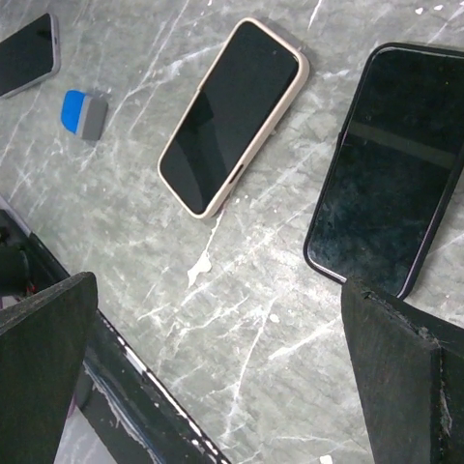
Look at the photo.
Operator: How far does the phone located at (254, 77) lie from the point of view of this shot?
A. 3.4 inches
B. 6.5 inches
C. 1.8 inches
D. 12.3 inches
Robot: D
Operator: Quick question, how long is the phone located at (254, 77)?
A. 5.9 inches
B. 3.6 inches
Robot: A
